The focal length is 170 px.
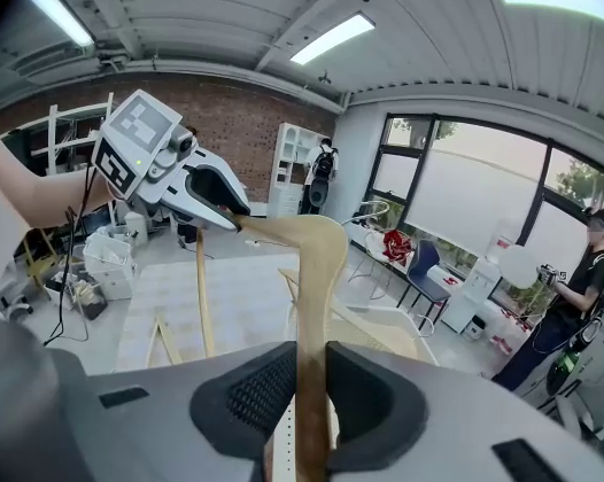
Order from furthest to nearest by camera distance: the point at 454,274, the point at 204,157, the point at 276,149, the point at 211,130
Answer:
1. the point at 276,149
2. the point at 211,130
3. the point at 454,274
4. the point at 204,157

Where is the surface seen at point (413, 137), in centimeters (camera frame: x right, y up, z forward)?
(180.8, 176.9, 235.7)

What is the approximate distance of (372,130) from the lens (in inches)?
109.76

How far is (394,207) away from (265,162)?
2535mm

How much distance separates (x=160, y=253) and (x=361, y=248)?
3.16m

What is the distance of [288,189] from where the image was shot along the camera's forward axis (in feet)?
10.25

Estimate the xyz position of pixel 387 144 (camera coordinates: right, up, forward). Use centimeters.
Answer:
(153.9, 182.4, 280.7)

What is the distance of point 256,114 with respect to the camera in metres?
2.81

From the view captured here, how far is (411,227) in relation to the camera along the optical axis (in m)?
2.56

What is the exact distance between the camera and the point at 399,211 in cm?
271.3

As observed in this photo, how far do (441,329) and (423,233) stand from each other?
152.1 centimetres

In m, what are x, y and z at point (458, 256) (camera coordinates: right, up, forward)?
(2.240, -0.176, 1.941)

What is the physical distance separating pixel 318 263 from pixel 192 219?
0.16m

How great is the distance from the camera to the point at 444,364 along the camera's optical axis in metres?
1.03

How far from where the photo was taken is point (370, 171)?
3.12 m

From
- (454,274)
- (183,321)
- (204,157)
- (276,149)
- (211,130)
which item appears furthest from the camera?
(276,149)

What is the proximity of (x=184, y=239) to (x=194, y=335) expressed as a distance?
96.24 inches

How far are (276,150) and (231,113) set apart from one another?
1060 mm

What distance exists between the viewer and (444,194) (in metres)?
2.05

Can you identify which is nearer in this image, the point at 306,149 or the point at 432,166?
the point at 432,166

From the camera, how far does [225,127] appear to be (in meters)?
2.69

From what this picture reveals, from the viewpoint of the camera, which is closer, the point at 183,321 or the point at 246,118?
the point at 183,321
